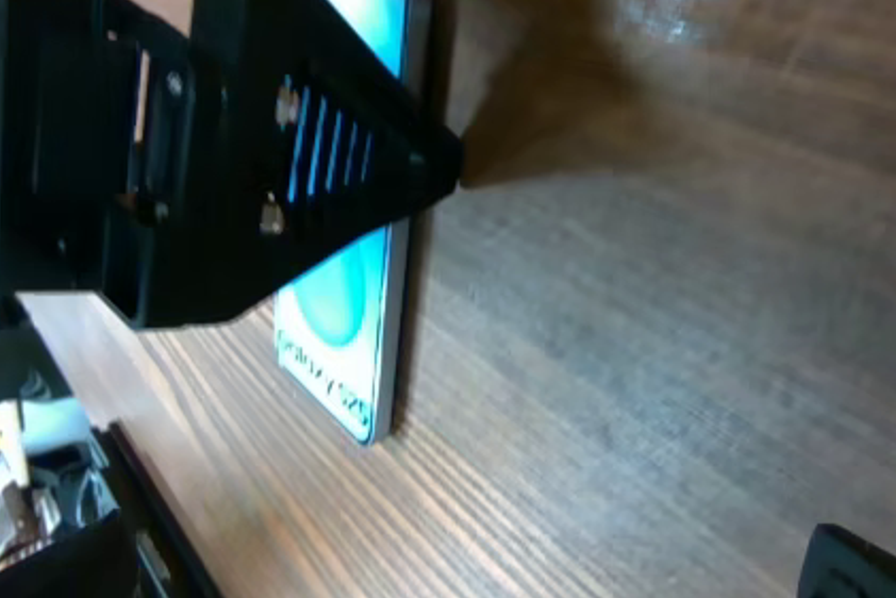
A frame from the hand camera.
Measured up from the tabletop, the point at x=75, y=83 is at 91 mm.
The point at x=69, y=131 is 92 mm above the tabletop.
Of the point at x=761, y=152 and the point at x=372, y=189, the point at x=761, y=152 is lower.
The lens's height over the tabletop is 120 mm.
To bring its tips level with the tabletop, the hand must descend 66 mm.
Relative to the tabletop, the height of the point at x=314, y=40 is 55 mm.
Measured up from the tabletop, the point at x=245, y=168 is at 69 mm.
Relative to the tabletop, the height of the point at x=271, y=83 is 64 mm.
